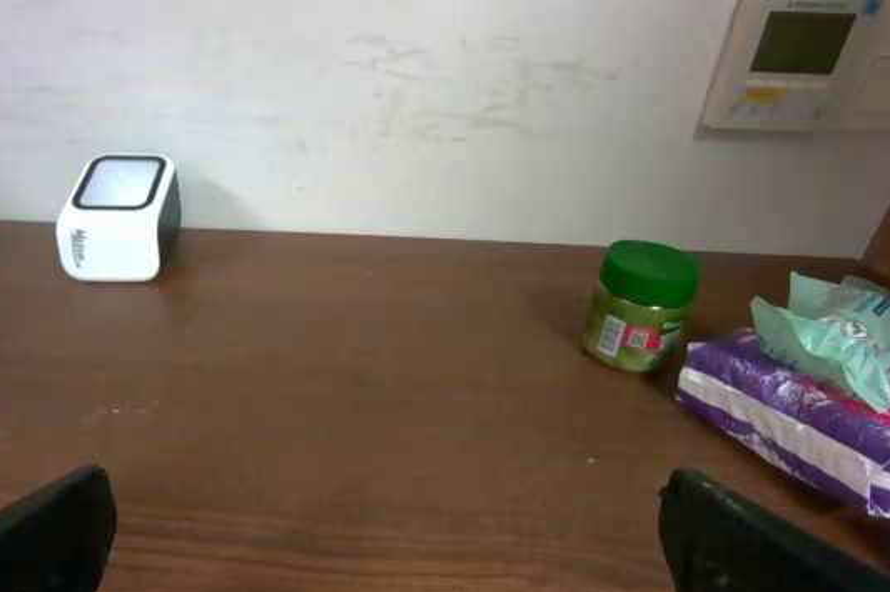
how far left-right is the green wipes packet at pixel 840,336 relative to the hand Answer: 256 mm right.
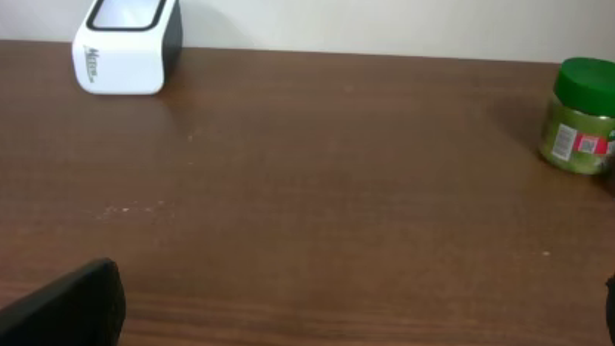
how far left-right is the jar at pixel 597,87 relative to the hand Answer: 185 mm right.
